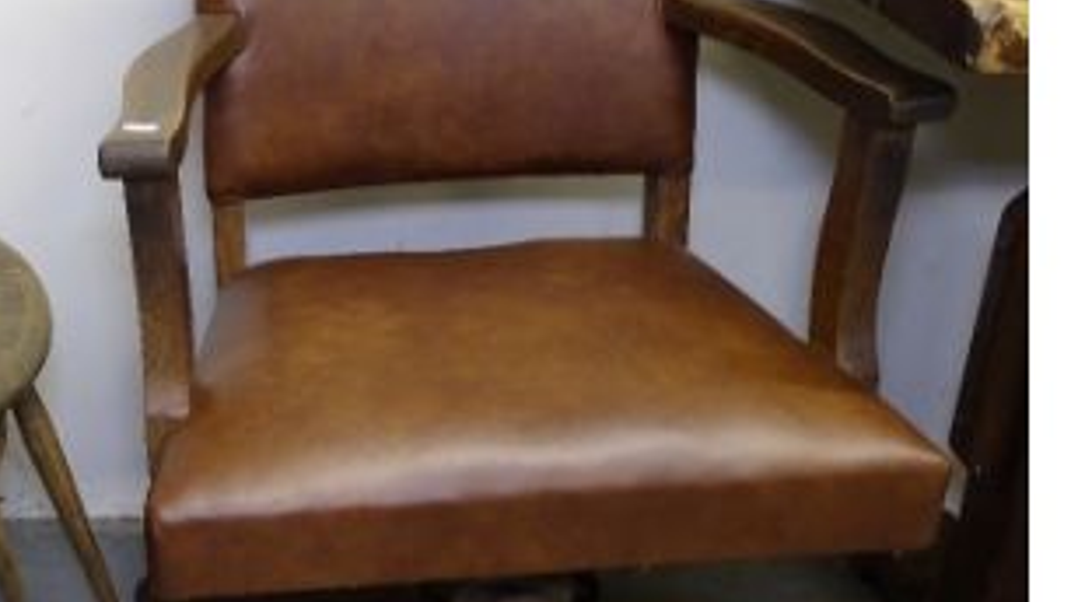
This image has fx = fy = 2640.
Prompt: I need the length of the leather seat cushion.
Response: 0.53 m

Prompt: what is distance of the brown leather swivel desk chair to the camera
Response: 1.88 m

